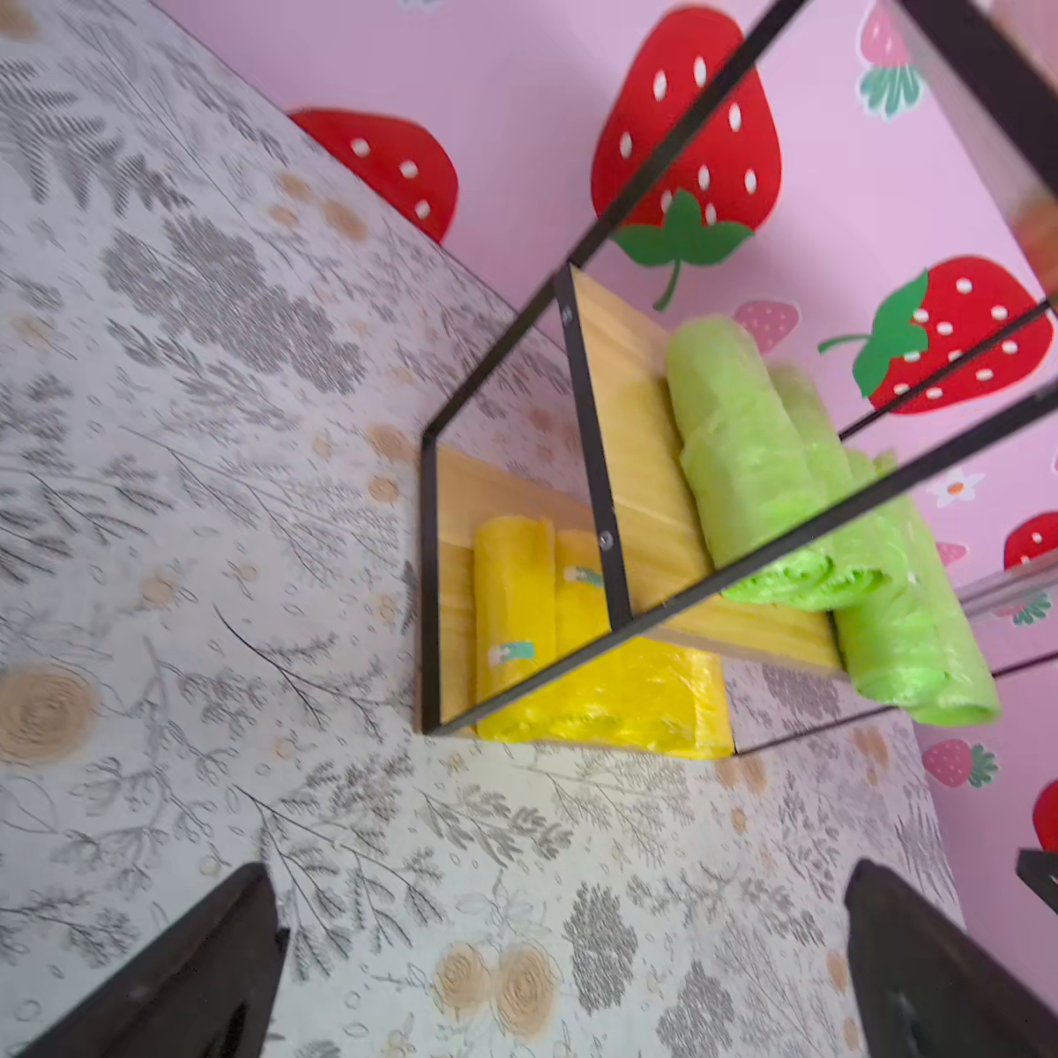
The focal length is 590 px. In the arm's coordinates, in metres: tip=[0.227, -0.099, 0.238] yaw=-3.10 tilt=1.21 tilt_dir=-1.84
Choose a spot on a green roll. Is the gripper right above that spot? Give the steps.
Green roll: pixel (756, 490)
Spot straight below the gripper: (217, 964)
Error right in the picture ≈ 0.116 m
Error up in the picture ≈ 0.154 m
Picture right, in the arm's axes = (cos(yaw), sin(yaw)) = (cos(-3.10), sin(-3.10)) = (-0.999, -0.042)
Picture up, in the arm's axes = (-sin(yaw), cos(yaw)) = (0.042, -0.999)
Move = error right × picture right + error up × picture up = 0.116 × (-0.999, -0.042) + 0.154 × (0.042, -0.999) = (-0.109, -0.159) m
Target = tip + move = (0.227, -0.099) + (-0.109, -0.159) = (0.118, -0.258) m
Distance to move = √((-0.109)² + (-0.159)²) = 0.193 m
Lined up (within 0.02 m)? 0.193 ≥ 0.02, so no
